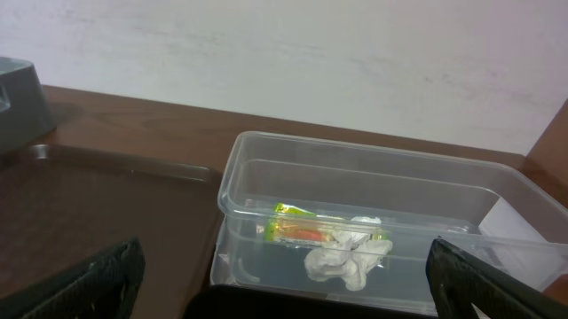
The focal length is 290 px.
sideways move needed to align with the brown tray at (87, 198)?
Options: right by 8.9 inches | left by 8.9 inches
left by 8.9 inches

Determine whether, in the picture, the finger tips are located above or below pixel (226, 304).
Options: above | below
above

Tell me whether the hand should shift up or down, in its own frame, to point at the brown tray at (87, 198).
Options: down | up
down

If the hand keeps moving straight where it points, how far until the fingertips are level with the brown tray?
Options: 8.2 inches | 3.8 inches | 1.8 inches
8.2 inches

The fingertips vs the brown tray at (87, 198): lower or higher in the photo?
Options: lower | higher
lower

